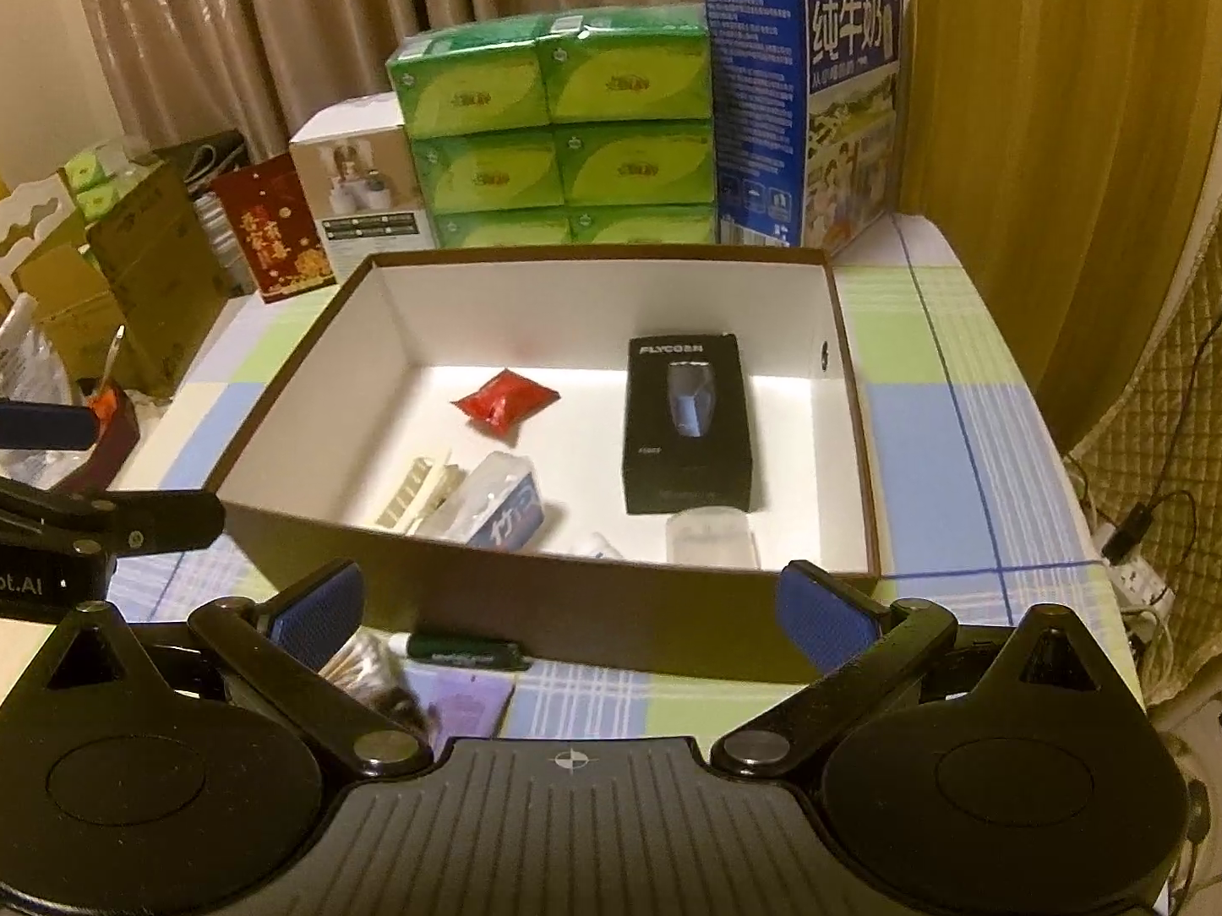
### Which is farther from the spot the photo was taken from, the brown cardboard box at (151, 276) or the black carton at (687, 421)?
the brown cardboard box

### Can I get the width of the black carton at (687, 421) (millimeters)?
77 millimeters

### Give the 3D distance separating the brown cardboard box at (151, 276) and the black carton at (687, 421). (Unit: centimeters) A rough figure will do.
119 centimeters

